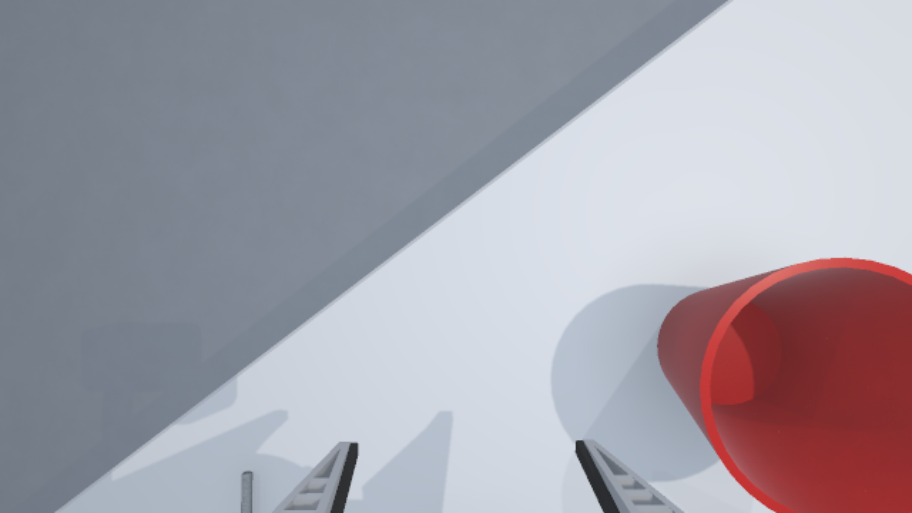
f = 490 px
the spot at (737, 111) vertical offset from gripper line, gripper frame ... Up by 10 cm
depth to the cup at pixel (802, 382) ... 21 cm
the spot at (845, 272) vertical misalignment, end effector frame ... Up by 5 cm
